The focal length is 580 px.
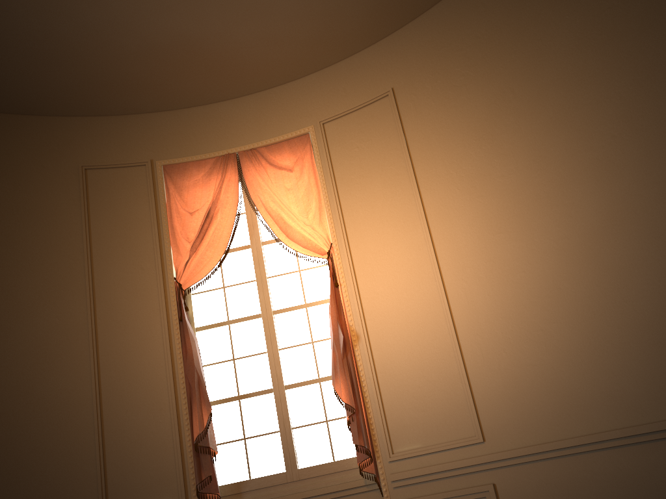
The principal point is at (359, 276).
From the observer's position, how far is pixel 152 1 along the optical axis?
3.99 metres

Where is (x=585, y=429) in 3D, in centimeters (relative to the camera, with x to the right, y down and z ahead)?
(136, 93, 348)

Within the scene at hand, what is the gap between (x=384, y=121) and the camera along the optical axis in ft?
15.3

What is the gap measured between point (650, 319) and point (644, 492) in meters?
0.97

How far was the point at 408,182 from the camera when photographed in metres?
4.45

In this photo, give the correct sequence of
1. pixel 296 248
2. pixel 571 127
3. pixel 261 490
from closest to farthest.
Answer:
pixel 571 127, pixel 261 490, pixel 296 248

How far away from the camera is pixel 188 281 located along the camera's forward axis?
4648mm

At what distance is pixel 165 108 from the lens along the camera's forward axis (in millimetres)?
5094

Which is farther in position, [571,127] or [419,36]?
[419,36]

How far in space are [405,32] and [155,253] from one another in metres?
2.72

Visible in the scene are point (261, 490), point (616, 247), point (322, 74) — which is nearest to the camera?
point (616, 247)

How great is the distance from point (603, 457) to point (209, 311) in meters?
3.13

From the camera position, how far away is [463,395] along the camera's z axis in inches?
155

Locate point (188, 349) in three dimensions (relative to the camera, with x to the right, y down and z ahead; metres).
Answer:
(-1.29, 0.55, 4.34)

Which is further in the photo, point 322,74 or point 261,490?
point 322,74

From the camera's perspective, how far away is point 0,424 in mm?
3945

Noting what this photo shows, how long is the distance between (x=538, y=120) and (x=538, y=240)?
0.81m

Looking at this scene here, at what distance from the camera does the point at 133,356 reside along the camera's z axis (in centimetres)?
438

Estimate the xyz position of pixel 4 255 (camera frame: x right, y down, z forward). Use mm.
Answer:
(-2675, -154, 4342)

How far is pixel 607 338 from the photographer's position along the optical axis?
3438 mm

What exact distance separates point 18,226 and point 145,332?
1.28 meters

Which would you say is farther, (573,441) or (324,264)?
(324,264)

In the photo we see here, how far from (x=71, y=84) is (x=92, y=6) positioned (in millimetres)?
863
